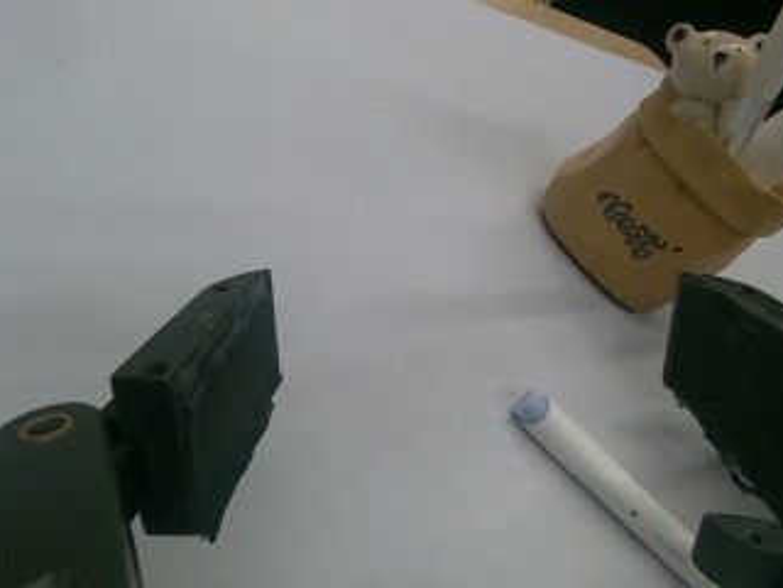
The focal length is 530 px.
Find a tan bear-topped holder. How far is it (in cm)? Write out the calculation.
Position in the image: (656, 209)
Opposite edges: (584, 269), (727, 154)
Apparent size = sqrt((727 - 584)**2 + (269 - 154)**2) = 184 px
Actual size ~ 7.2 cm
Distance = focal length * actual size / apparent size = 530 * 7.2 / 184 = 20.7 cm
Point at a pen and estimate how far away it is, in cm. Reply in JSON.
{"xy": [774, 55], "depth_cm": 17.0}
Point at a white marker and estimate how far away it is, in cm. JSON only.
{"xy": [561, 434], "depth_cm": 16.7}
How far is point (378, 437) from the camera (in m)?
0.147
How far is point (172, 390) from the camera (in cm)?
6.1
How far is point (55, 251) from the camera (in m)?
0.132
